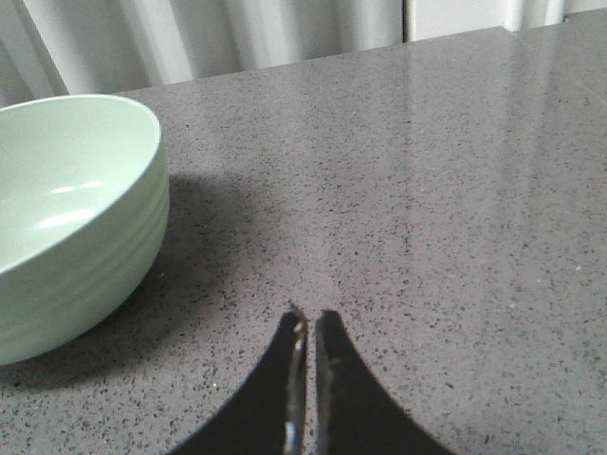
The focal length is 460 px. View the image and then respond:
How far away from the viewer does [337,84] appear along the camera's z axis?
1.697 ft

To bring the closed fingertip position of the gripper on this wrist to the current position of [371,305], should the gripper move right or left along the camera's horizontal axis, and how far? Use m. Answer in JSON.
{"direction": "right", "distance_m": 0.036}

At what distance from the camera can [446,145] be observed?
0.388 metres

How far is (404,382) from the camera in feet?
0.748

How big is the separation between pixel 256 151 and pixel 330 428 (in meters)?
0.375

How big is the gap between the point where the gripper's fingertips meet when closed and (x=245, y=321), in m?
0.162

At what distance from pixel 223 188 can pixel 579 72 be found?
0.359 metres

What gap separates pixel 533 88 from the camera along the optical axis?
0.441 m

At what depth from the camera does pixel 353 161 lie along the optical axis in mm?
390

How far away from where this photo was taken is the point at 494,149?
1.223ft

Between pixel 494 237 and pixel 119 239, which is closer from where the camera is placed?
pixel 119 239

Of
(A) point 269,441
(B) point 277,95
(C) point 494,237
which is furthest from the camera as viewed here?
(B) point 277,95

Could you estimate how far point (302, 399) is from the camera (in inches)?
3.41

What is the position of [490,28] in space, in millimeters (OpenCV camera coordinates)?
(224, -231, 573)

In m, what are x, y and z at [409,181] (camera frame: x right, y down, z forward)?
(0.078, -0.028, 0.357)

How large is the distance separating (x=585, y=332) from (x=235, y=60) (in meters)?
0.516

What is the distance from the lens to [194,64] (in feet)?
1.938

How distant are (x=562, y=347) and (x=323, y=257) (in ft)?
0.466

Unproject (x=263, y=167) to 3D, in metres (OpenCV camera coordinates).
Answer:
(-0.038, -0.044, 0.404)

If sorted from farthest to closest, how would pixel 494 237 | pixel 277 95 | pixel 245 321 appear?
pixel 277 95, pixel 494 237, pixel 245 321

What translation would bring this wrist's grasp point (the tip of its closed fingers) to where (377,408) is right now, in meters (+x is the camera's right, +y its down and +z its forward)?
(0.010, -0.002, -0.043)

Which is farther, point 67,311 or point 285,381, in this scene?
point 67,311

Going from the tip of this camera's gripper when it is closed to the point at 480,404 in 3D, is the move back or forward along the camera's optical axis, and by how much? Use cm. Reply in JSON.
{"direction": "forward", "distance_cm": 9.7}

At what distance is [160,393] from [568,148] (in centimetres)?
33.3

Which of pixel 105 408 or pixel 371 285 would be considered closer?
pixel 105 408

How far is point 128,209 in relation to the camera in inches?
9.07

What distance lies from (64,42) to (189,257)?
40.0 cm
